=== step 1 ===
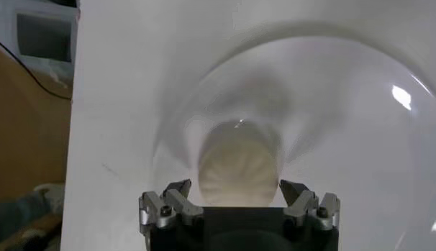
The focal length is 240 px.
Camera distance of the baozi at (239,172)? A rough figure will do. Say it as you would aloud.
twenty-three centimetres

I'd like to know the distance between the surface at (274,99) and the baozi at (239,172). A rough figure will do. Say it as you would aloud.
eight centimetres

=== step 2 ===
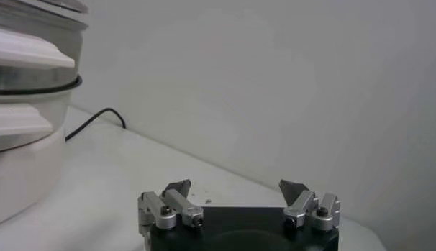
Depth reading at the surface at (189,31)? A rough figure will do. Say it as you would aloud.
fifty-two centimetres

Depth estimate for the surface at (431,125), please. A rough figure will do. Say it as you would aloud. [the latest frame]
forty-two centimetres

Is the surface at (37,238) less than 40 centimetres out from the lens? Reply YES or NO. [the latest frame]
YES

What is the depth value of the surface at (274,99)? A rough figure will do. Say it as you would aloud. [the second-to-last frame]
twenty-four centimetres

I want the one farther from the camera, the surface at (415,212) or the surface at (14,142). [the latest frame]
the surface at (415,212)

